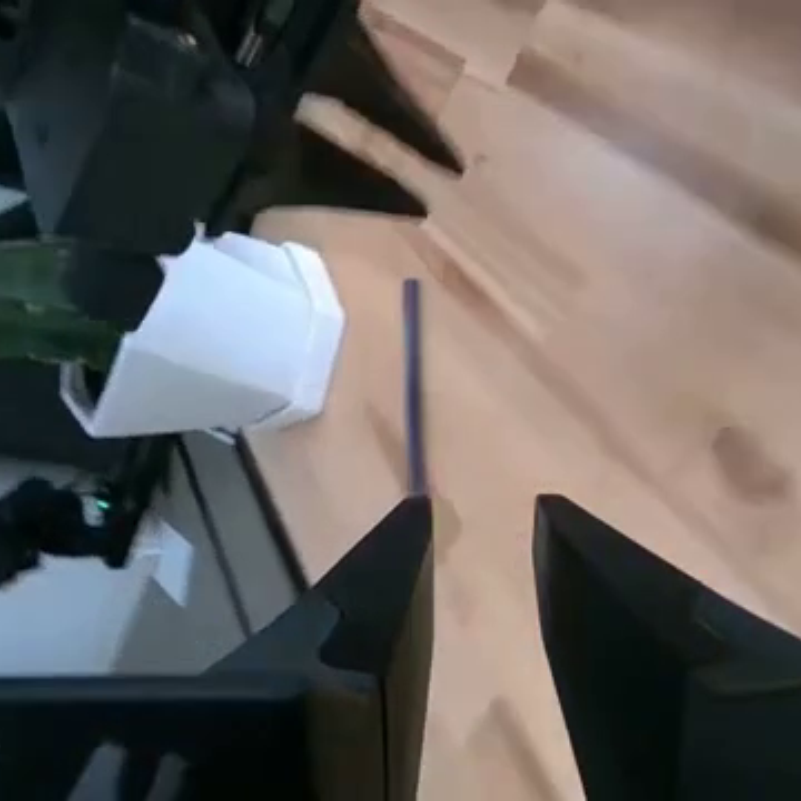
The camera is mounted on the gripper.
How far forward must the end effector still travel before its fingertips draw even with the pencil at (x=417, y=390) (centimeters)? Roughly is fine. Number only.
28
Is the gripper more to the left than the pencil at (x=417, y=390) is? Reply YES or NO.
NO
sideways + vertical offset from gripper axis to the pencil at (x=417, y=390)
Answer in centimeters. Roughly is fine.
1 to the left; 8 down
